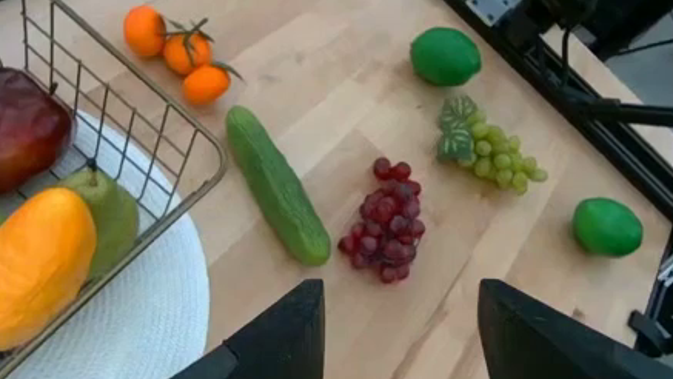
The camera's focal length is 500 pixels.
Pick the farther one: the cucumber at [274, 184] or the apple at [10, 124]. the cucumber
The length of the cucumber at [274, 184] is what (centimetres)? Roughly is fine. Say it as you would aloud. sixteen centimetres
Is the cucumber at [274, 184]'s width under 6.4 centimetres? yep
